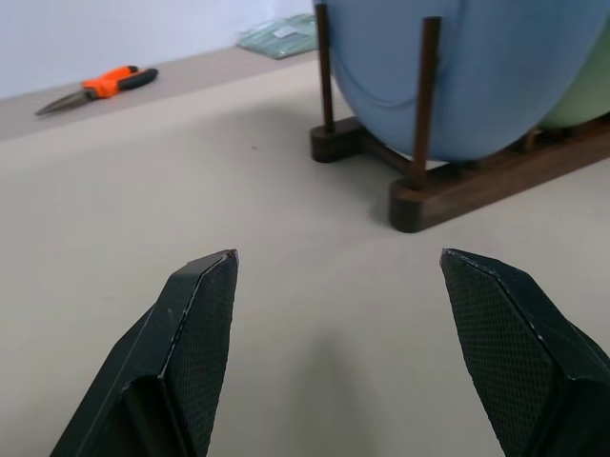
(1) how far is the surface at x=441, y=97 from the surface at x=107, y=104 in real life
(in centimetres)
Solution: 40.3 centimetres
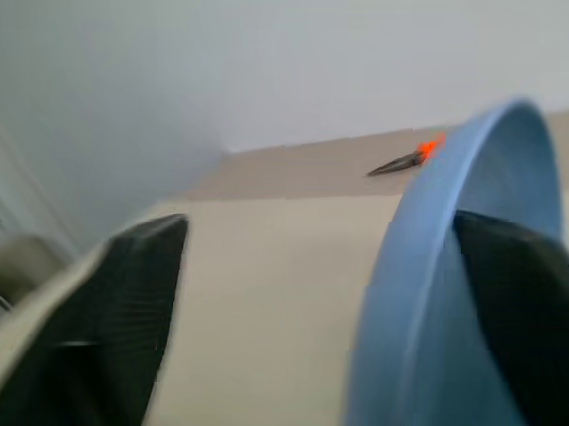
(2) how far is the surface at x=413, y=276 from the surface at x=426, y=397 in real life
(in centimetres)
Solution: 2.6 centimetres
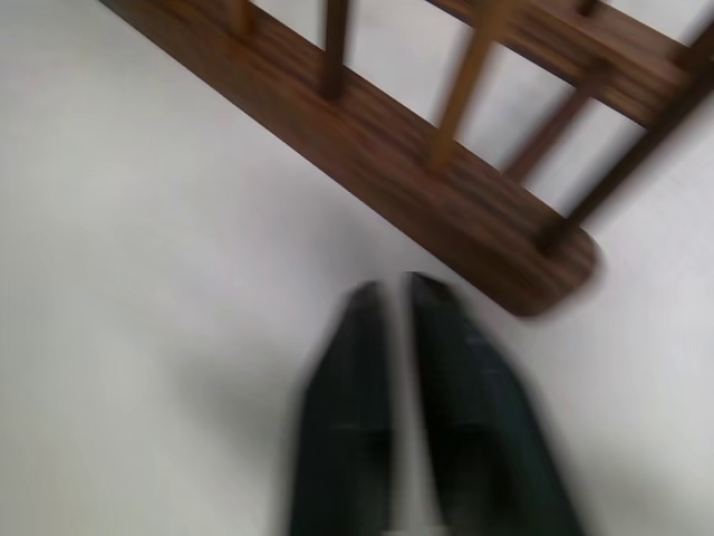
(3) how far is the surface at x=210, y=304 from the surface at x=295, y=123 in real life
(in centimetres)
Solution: 5.8 centimetres
